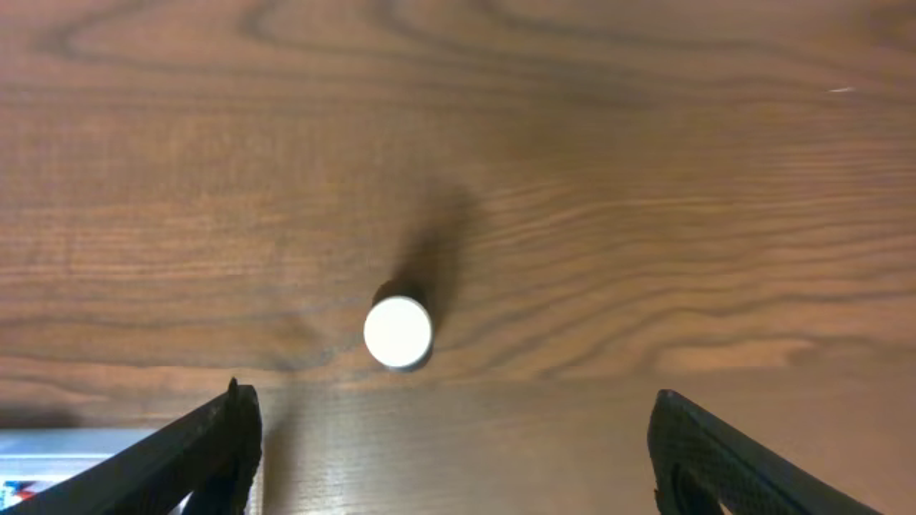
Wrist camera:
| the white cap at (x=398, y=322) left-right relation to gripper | left |
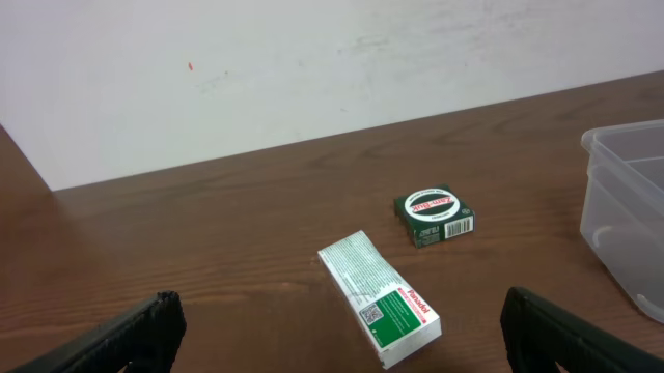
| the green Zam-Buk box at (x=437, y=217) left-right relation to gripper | right |
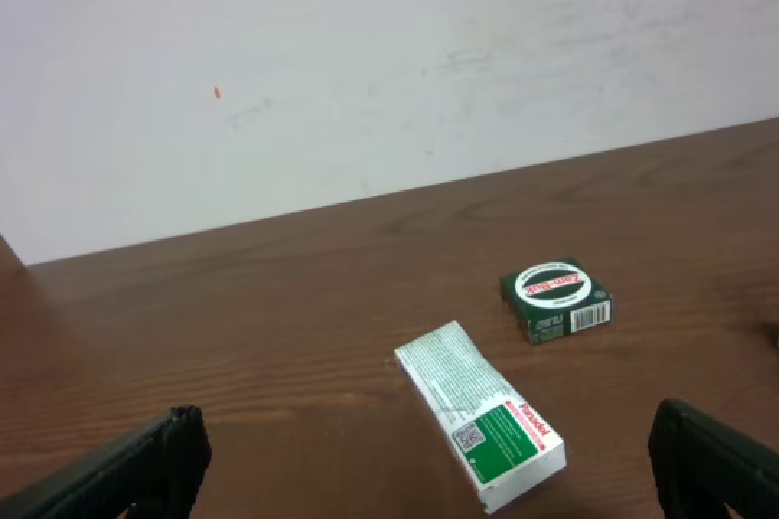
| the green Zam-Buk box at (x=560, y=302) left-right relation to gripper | right |
